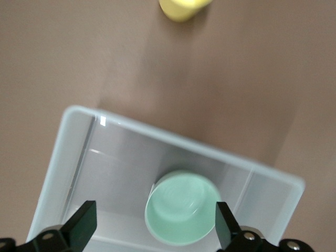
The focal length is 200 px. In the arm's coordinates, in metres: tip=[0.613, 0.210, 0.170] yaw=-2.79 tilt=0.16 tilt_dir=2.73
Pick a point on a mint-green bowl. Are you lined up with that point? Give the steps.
Mint-green bowl: at (184, 207)
Where the gripper would land: (150, 146)
Gap right in the picture ≈ 0.052 m
Gap up in the picture ≈ -0.107 m
Picture right, in the arm's axes = (cos(yaw), sin(yaw)) = (cos(-2.79), sin(-2.79)) = (-0.939, -0.344)
Picture up, in the arm's axes = (-sin(yaw), cos(yaw)) = (0.344, -0.939)
Move = gap right × picture right + gap up × picture up = 0.052 × (-0.939, -0.344) + (-0.107) × (0.344, -0.939) = (-0.086, 0.083) m
Target = tip + move = (0.613, 0.210) + (-0.086, 0.083) = (0.527, 0.293) m
Length of the move = √((-0.086)² + 0.083²) = 0.120 m
Lined up (within 0.02 m)? 0.120 ≥ 0.02, so no
